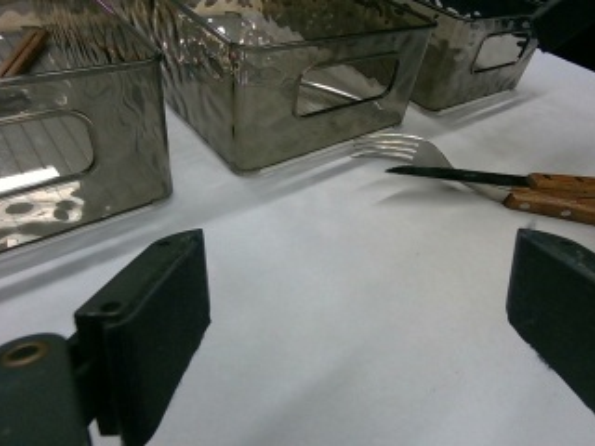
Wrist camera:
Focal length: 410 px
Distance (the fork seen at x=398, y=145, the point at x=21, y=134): 0.239 meters
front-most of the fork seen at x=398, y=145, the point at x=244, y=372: the point at x=244, y=372
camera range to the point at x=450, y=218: 0.238 meters
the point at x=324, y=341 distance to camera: 0.170 meters
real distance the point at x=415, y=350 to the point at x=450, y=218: 0.098 meters
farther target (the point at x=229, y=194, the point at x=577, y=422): the point at x=229, y=194
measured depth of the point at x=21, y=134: 0.248 meters
